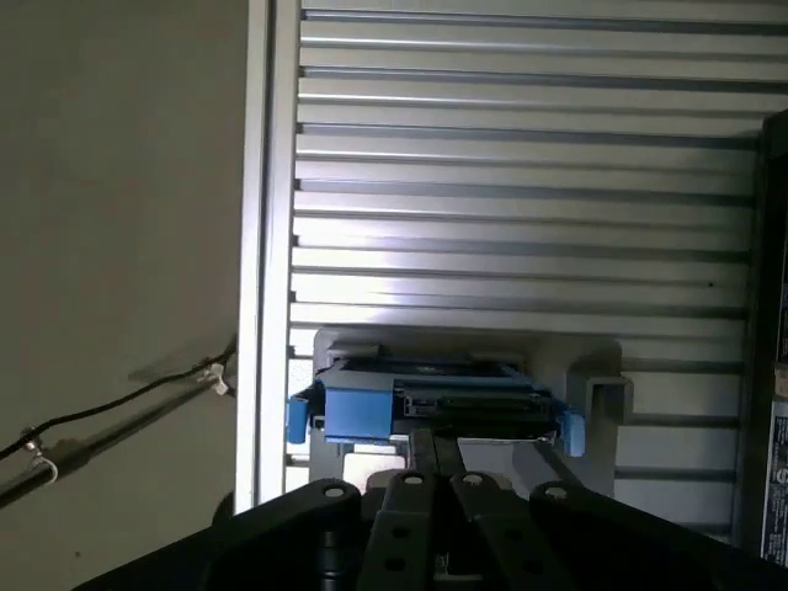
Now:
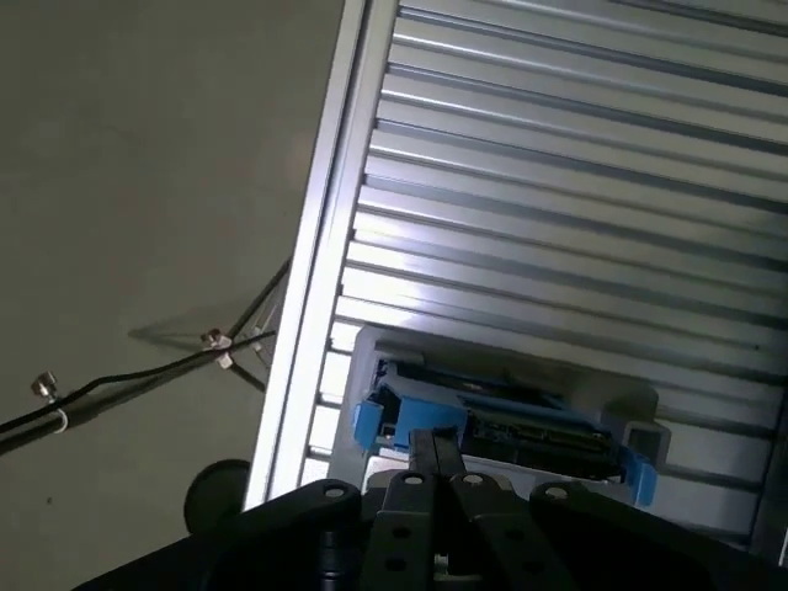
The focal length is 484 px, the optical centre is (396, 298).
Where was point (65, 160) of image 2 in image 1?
[36, 217]
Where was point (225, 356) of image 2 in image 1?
[220, 382]
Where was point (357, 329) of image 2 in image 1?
[314, 332]
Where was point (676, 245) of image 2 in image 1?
[615, 197]
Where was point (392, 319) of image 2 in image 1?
[350, 317]
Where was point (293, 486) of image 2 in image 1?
[279, 493]
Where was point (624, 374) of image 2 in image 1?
[586, 333]
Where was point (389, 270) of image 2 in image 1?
[337, 269]
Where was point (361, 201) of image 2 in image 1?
[297, 206]
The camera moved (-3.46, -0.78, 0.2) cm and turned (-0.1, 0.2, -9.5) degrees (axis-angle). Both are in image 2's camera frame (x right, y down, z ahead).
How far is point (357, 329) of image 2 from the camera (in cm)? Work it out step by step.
In image 1: (314, 332)
Lens distortion: small
Without the rotation = (314, 332) rotated by (0.1, -0.2, 9.5) degrees = (308, 317)
Disparity in x = 308 - 357 = -49 px
Pixels from centre = 308 - 396 = -88 px
Depth = (focal length * move right - pixels from centre * move ahead) / disparity = (484 * (-3.46) - (-88) * 0.2) / (-49) = (-1674.64 - (-17.6)) / (-49) = -1657.04 / (-49) = 33.8 cm
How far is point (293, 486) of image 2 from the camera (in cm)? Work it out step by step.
In image 1: (279, 493)
Lens distortion: small
Without the rotation = (279, 493) rotated by (0.1, -0.2, 9.5) degrees = (247, 470)
Disparity in x = 247 - 293 = -46 px
Pixels from centre = 247 - 396 = -149 px
Depth = (focal length * move right - pixels from centre * move ahead) / disparity = (484 * (-3.46) - (-149) * 0.2) / (-46) = (-1674.64 - (-29.8)) / (-46) = -1644.84 / (-46) = 35.8 cm
